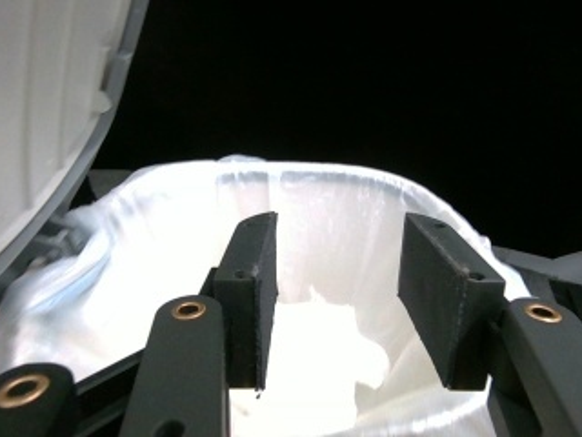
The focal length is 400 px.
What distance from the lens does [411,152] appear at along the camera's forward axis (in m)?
1.096

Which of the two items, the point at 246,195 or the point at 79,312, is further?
the point at 246,195

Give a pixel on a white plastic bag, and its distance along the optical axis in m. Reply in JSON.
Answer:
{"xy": [146, 264], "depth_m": 0.227}

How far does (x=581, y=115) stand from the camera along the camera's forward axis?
99.6cm

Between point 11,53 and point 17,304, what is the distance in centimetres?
9.3

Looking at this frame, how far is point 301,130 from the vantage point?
1091 mm

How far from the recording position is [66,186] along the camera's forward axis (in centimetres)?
20.1

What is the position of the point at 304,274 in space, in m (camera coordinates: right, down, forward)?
(0.010, 0.040, 0.287)

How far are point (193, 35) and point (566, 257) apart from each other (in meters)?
1.383

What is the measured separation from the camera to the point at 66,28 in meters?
0.160

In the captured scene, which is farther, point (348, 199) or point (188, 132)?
point (188, 132)

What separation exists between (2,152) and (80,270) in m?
0.057

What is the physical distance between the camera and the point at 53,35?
15.3cm

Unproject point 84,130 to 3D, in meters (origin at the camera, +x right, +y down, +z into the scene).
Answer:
(-0.113, -0.048, 0.219)

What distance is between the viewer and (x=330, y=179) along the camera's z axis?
0.862ft

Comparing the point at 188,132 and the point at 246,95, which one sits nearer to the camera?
the point at 246,95

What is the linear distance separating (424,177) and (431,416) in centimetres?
109.0

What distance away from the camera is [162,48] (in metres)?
1.024
